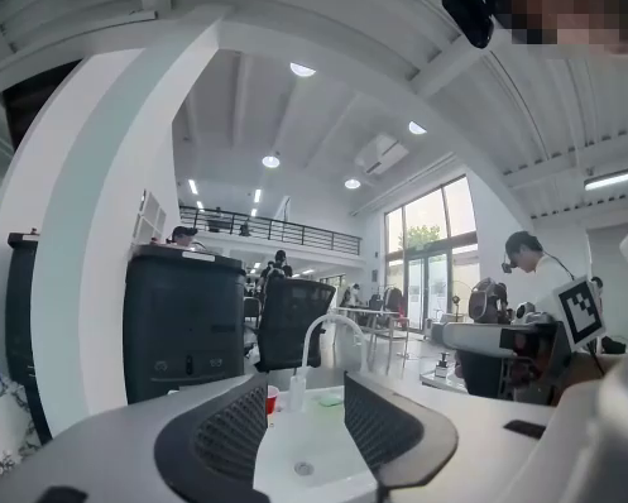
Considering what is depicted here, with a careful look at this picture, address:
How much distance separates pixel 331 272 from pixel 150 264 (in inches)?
262.46

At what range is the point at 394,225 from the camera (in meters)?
6.39

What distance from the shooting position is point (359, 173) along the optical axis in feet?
20.94

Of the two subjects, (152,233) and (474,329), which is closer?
(474,329)

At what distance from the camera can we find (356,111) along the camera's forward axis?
14.145ft

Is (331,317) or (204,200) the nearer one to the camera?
(331,317)

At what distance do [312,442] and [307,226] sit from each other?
6.53 m

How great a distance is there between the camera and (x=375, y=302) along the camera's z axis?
197.54 inches

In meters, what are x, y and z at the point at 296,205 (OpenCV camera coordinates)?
(-0.619, -1.651, 6.769)

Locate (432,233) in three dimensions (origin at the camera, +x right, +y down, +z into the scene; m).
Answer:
(3.472, -0.608, 5.186)

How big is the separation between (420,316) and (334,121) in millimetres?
5796

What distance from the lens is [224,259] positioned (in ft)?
2.48

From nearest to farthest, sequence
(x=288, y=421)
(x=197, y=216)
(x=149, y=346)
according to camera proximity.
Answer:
1. (x=288, y=421)
2. (x=149, y=346)
3. (x=197, y=216)

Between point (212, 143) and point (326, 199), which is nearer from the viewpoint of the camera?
point (212, 143)

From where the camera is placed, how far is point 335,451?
1.057 ft

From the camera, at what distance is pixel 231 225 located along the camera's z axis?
586.9 centimetres

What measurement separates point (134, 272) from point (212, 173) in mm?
6305

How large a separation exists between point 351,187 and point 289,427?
694.7 cm

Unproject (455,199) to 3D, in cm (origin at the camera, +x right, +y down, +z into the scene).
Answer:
(394.9, -156.6, 472.4)

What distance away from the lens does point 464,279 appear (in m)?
4.14

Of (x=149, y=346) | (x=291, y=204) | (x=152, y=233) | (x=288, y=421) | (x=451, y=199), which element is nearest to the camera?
(x=288, y=421)

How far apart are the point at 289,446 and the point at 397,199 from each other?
6931 millimetres

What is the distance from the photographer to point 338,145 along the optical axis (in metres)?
5.43
